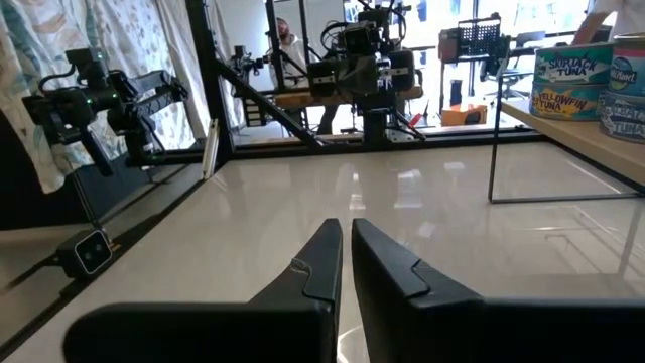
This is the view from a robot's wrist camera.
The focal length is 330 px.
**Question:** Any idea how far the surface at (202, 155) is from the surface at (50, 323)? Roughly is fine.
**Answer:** 53 cm

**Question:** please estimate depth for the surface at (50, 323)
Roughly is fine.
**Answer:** 35 cm

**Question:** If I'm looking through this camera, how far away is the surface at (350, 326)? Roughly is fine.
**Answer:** 30 cm

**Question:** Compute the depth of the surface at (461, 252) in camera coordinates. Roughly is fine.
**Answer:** 37 cm

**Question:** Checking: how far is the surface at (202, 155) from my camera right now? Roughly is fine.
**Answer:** 83 cm

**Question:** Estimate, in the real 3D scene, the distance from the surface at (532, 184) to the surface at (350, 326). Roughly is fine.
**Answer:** 39 cm

